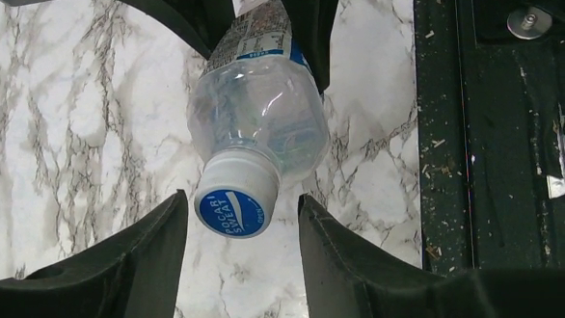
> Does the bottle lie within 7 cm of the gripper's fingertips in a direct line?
Yep
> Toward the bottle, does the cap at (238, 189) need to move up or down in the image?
Up
